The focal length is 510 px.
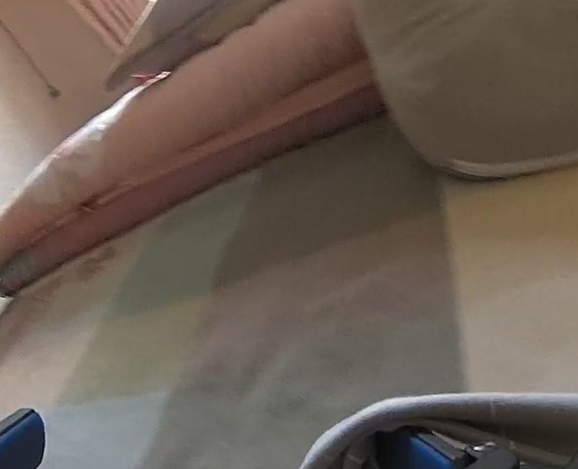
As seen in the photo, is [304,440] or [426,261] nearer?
[304,440]

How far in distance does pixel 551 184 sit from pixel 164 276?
430 mm

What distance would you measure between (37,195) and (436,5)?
707 mm

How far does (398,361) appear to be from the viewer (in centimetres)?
29.7

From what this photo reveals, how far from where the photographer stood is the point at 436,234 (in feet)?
1.25

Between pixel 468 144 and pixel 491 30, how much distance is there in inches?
4.11

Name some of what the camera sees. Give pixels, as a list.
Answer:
- grey pant leg (521, 415)

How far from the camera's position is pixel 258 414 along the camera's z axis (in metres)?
0.32

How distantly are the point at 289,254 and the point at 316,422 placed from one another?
206 millimetres

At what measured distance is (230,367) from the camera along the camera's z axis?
14.89 inches

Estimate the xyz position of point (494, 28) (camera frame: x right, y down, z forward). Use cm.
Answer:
(17.8, -17.7, 38.3)

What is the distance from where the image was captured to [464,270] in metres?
0.33

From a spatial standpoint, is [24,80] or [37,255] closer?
[37,255]

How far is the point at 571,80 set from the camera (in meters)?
0.34

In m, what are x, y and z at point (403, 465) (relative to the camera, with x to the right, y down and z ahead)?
(0.031, 0.058, 0.119)

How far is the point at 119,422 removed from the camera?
15.41 inches

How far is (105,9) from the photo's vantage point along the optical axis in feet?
6.91

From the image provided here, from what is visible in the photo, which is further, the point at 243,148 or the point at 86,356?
the point at 243,148
